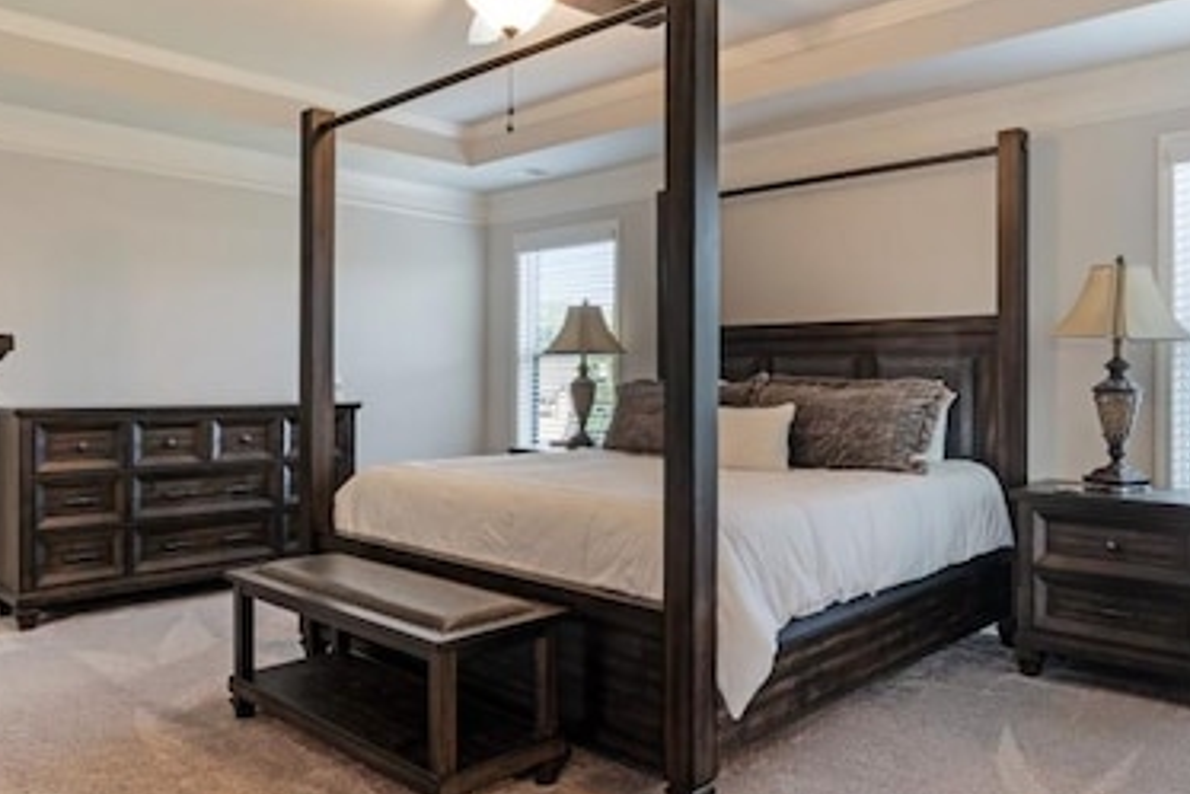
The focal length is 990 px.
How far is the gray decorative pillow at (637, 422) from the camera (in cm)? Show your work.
Edges: (636, 379), (637, 455)
True size ≈ 37.7 cm
Apparent size = sqrt((637 - 636)^2 + (455 - 379)^2) = 76 px
Distance = focal length * true size / apparent size = 990 * 37.7 / 76 = 491.1 cm
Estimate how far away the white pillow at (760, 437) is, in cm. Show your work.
Edges: (717, 437), (789, 437)
True size ≈ 31.2 cm
Apparent size = 789 - 717 = 72 px
Distance = focal length * true size / apparent size = 990 * 31.2 / 72 = 429.0 cm
